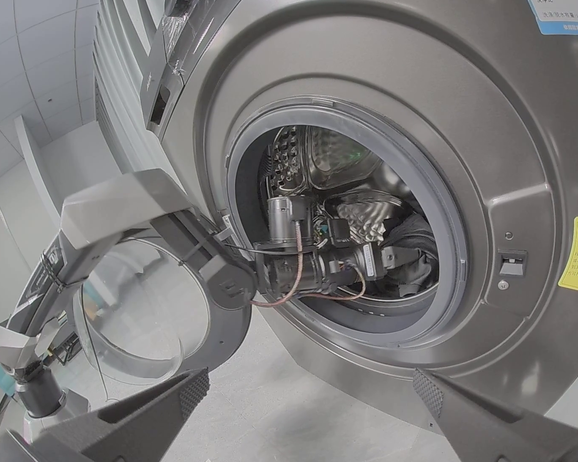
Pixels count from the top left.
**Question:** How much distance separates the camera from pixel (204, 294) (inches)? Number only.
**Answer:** 14.8

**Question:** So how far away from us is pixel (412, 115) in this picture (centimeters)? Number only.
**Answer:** 12.1

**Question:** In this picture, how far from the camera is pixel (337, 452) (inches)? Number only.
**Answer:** 13.4

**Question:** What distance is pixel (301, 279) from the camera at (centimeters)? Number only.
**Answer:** 24.9

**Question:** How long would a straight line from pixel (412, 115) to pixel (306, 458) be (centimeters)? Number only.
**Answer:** 65.3

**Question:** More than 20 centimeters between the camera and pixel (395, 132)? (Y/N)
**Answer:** N

